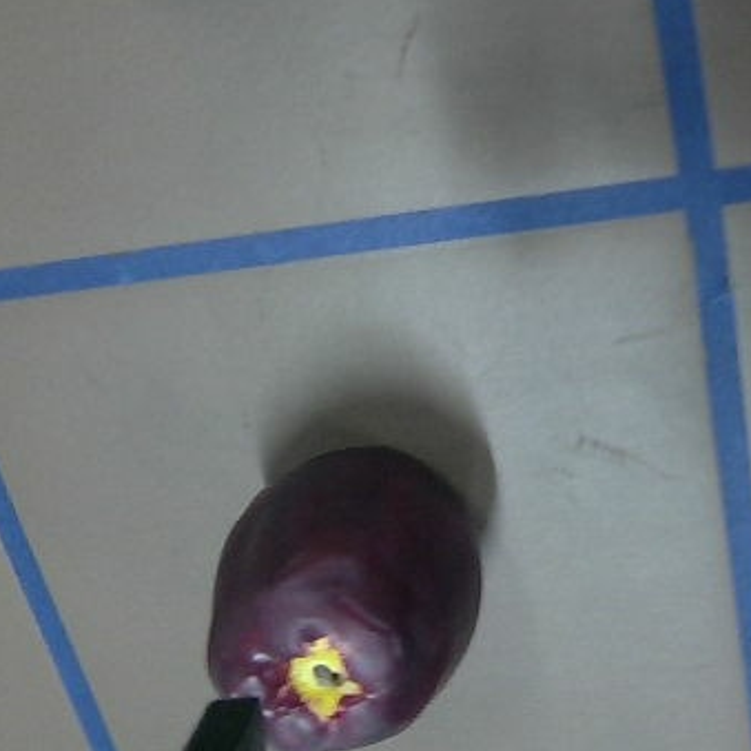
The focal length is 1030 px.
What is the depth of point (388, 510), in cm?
27.6
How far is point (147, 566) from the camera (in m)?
0.344
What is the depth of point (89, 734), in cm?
37.9
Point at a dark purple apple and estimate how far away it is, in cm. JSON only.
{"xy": [346, 597], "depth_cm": 25.2}
